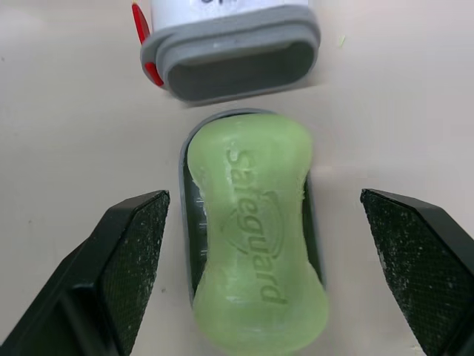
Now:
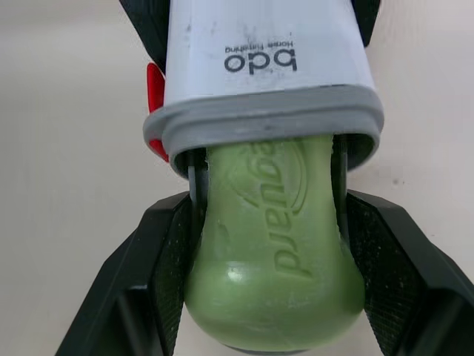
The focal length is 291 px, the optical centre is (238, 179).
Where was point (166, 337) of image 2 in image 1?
on the gripper
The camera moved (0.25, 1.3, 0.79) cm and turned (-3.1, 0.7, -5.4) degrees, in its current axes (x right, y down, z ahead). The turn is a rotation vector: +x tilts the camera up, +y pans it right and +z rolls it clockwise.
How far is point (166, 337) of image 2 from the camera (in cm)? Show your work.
In image 1: it moves with the camera, so can't triangulate
Depth by eye ≈ 6.7 cm
